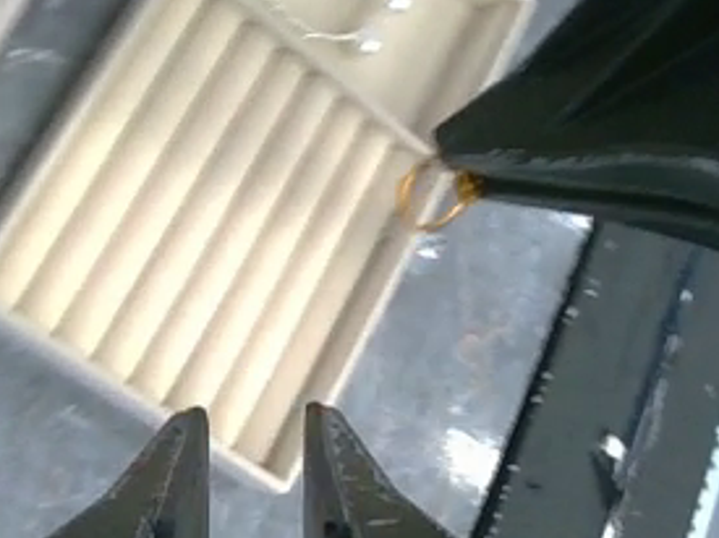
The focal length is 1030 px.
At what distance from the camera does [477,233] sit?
447 millimetres

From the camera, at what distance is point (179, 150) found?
356 mm

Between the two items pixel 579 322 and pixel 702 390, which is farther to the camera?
pixel 702 390

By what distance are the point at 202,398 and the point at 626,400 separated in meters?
0.224

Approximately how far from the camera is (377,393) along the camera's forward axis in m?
0.414

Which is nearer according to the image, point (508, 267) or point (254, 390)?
point (254, 390)

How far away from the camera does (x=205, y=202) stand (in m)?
0.361

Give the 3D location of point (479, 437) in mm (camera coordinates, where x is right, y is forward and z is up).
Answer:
(50, 442, -72)

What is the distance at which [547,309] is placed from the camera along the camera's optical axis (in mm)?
468

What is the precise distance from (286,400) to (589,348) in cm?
17.0

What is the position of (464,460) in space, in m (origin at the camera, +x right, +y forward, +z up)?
(0.043, 0.437, -0.081)

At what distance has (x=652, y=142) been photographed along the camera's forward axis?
21.5 centimetres

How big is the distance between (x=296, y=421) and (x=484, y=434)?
0.109 m

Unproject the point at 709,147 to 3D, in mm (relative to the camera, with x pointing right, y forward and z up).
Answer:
(66, 201, 23)

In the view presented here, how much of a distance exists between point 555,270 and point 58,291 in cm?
23.4

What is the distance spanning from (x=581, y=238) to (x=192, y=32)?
212 mm

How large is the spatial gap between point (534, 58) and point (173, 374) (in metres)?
0.169

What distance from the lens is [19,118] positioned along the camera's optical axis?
338mm

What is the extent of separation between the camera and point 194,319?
355 mm

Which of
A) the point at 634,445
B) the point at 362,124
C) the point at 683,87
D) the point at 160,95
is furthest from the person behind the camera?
the point at 634,445

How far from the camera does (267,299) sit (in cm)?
37.2

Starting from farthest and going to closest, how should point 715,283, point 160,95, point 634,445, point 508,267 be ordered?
point 715,283 > point 634,445 > point 508,267 > point 160,95
